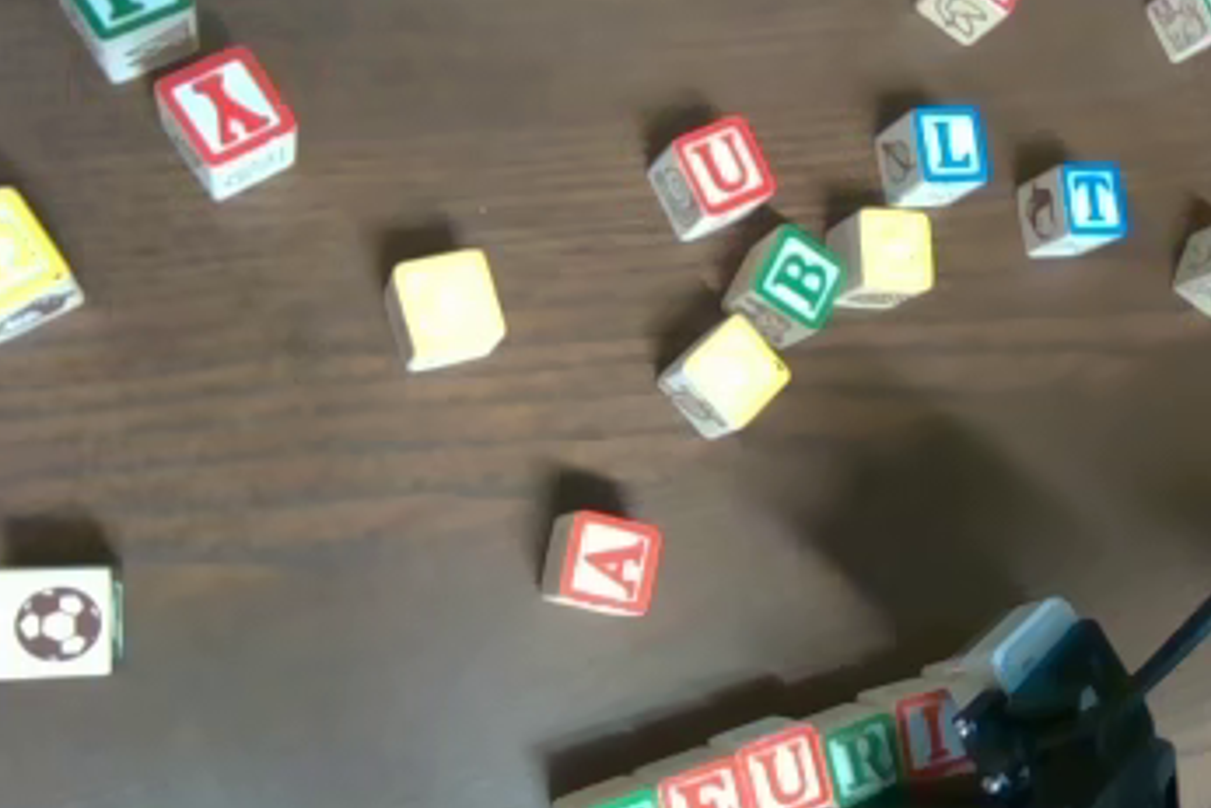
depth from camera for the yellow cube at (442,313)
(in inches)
14.4 inches
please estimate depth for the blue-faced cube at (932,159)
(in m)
0.436 meters
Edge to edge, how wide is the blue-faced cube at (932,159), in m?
0.042 meters
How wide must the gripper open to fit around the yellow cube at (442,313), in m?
0.033 meters
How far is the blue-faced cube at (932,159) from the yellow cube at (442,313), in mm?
198 millimeters
